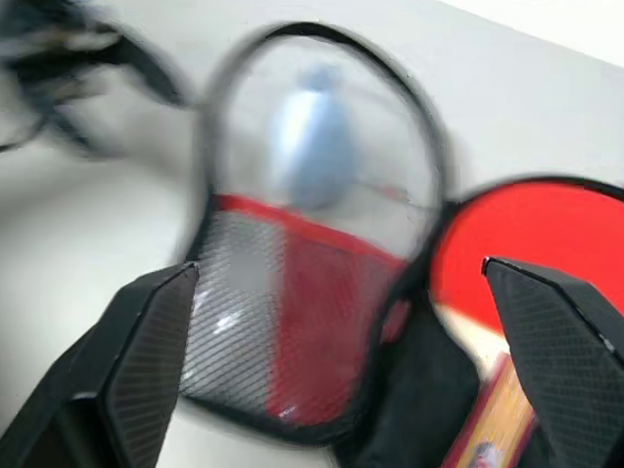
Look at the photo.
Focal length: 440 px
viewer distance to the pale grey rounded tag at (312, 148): 28.9 centimeters
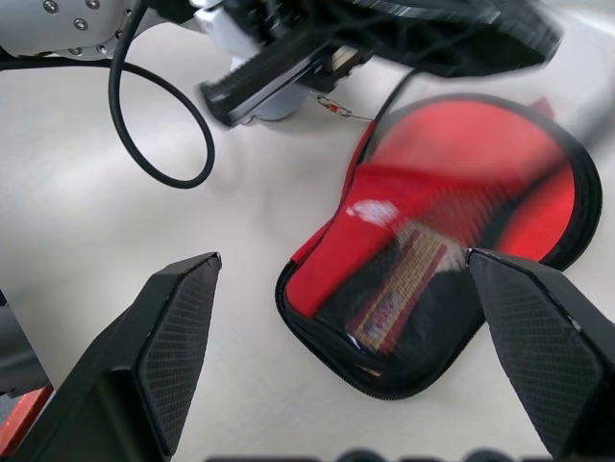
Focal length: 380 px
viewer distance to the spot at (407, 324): 24.3 centimeters
